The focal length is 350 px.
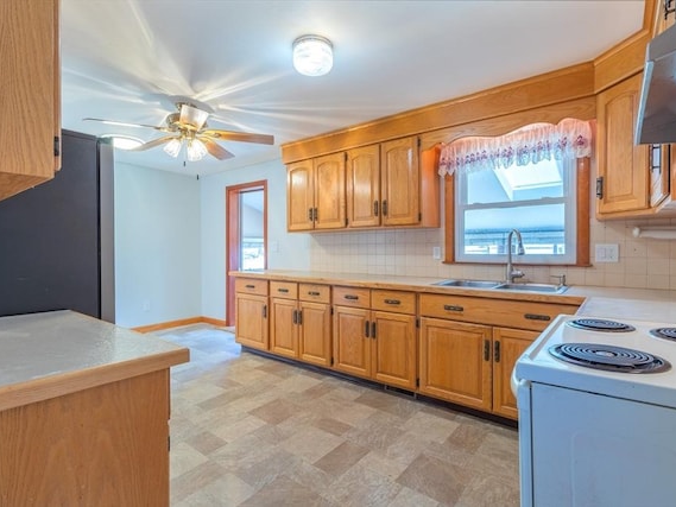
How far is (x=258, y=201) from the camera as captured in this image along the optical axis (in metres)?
5.76

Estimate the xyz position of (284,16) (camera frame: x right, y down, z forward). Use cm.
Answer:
(-26, -117, 173)

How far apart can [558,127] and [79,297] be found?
9.81 feet

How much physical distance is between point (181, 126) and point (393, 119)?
5.59 ft

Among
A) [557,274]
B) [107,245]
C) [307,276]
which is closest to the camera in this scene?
[107,245]

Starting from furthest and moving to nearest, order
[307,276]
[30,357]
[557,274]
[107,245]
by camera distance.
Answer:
[307,276] → [557,274] → [107,245] → [30,357]

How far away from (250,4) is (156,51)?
732mm

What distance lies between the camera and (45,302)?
4.82ft

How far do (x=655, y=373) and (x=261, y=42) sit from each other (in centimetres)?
218

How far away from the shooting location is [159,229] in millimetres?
4937

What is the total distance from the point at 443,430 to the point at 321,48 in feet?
7.80

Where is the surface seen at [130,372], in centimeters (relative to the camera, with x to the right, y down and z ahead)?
(-47, 27, 82)

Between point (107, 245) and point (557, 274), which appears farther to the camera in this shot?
point (557, 274)

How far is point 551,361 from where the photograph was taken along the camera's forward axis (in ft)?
2.90

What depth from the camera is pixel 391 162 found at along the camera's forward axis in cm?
302

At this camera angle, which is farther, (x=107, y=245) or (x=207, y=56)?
(x=207, y=56)

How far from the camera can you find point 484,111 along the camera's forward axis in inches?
98.5

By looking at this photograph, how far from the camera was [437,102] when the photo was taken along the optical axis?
2.71m

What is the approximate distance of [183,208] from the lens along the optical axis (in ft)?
17.2

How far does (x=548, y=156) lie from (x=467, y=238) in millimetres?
850

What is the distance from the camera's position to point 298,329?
10.9 ft

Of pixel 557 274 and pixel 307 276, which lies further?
pixel 307 276

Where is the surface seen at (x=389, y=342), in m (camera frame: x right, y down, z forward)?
(0.40, 0.69, 2.72)
